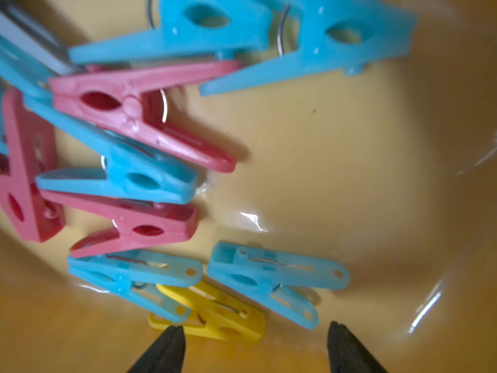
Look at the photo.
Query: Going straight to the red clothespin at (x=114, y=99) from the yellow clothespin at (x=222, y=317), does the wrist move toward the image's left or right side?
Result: left
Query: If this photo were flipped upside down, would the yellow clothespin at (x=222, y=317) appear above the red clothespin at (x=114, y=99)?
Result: yes
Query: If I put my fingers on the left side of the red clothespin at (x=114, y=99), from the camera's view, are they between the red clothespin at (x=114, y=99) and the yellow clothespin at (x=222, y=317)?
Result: no
